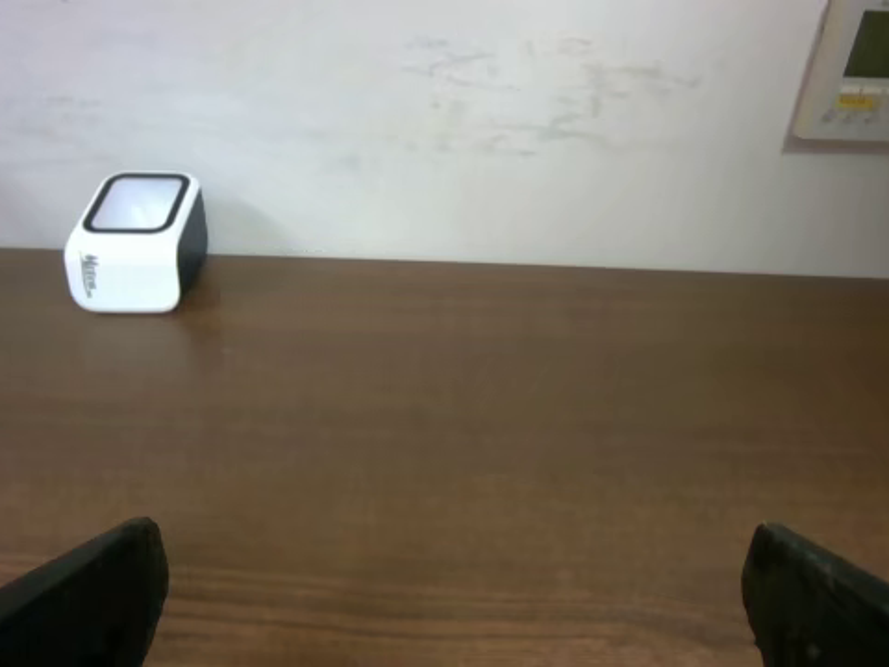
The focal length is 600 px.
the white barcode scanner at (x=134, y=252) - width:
11.6 cm.
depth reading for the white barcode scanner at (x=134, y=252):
48.4 cm.
